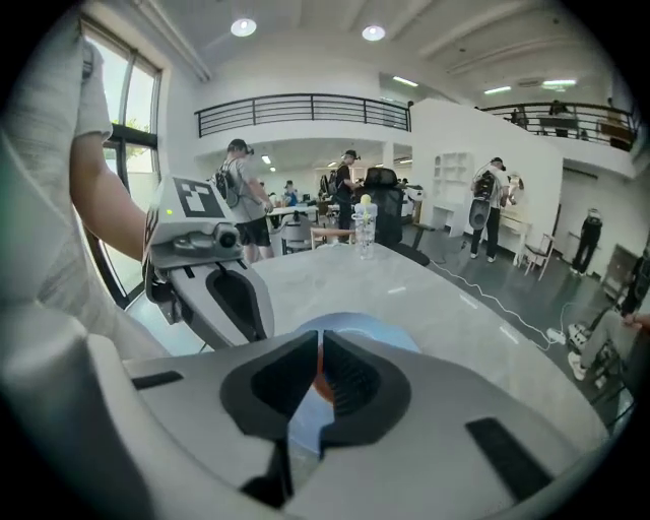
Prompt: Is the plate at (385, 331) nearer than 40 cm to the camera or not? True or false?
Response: True.

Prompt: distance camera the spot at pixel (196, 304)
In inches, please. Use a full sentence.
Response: The spot at pixel (196, 304) has a depth from the camera of 3.6 in.

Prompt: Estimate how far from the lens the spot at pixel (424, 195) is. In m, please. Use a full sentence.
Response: The distance between the lens and the spot at pixel (424, 195) is 3.391 m.

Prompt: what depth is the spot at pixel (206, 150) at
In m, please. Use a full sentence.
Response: The range from the camera to the spot at pixel (206, 150) is 2.562 m.

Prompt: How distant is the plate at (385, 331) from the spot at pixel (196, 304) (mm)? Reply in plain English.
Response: Straight-line distance, the spot at pixel (196, 304) to the plate at (385, 331): 290 mm.

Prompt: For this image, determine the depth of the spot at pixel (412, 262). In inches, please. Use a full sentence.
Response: Seen from the camera, the spot at pixel (412, 262) lies at a depth of 21.1 in.

